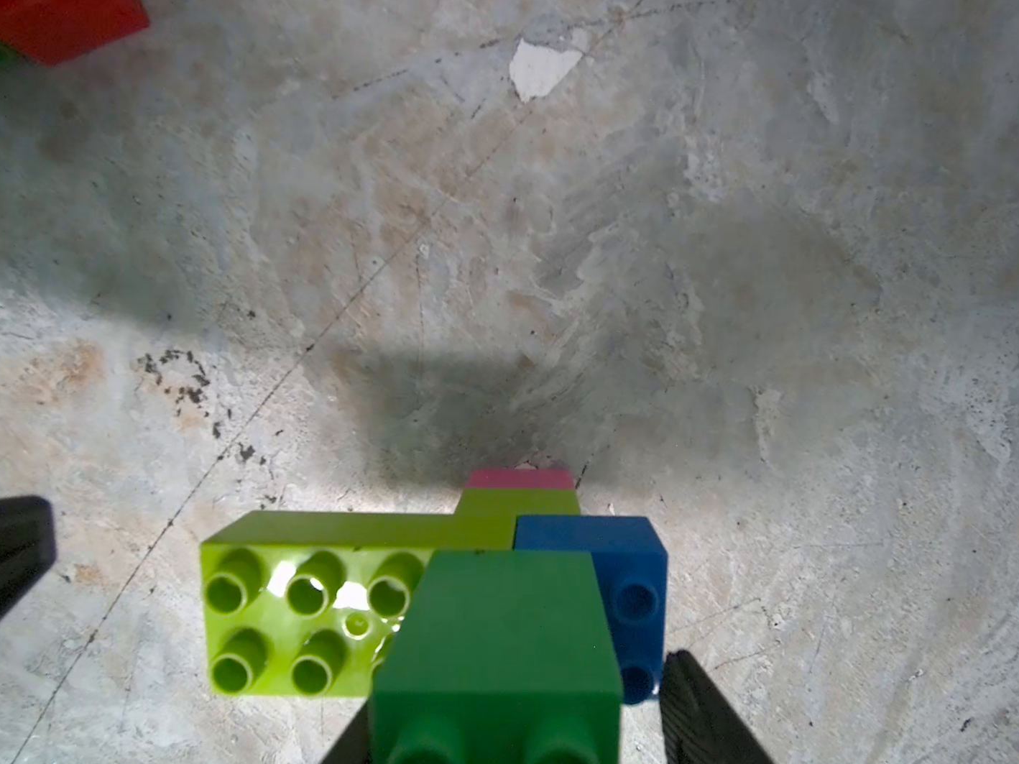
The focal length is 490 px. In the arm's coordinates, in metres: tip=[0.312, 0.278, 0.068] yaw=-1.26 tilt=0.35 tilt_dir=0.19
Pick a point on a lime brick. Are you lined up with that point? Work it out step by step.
Lime brick: pixel (312, 610)
Spot straight below the gripper: (529, 545)
Error right in the image ≈ -0.046 m
Error up in the image ≈ 0.010 m (measured parallel to the ground, though from here the point appears below the landing spot)
Image right, in the arm's axes = (cos(yaw), sin(yaw)) = (cos(-1.26), sin(-1.26)) = (0.306, -0.952)
Image up, in the arm's axes = (-sin(yaw), cos(yaw)) = (0.952, 0.306)
Move = error right × image right + error up × image up = -0.046 × (0.306, -0.952) + 0.010 × (0.952, 0.306) = (-0.005, 0.047) m
Target = tip + move = (0.312, 0.278) + (-0.005, 0.047) = (0.307, 0.325) m
Distance to move = √((-0.005)² + 0.047²) = 0.047 m
Lined up (within 0.02 m)? 0.047 ≥ 0.02, so no
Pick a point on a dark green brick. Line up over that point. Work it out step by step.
Dark green brick: pixel (496, 685)
Spot straight below the gripper: (529, 545)
Error right in the image ≈ -0.006 m
Error up in the image ≈ 0.023 m (measured parallel to the ground, though from here the point appears below the landing spot)
Image right, in the arm's axes = (cos(yaw), sin(yaw)) = (cos(-1.26), sin(-1.26)) = (0.306, -0.952)
Image up, in the arm's axes = (-sin(yaw), cos(yaw)) = (0.952, 0.306)
Move = error right × image right + error up × image up = -0.006 × (0.306, -0.952) + 0.023 × (0.952, 0.306) = (0.020, 0.013) m
Target = tip + move = (0.312, 0.278) + (0.020, 0.013) = (0.332, 0.291) m
Distance to move = √(0.020² + 0.013²) = 0.024 m
Already lined up (within 0.02 m)? 0.024 ≥ 0.02, so no
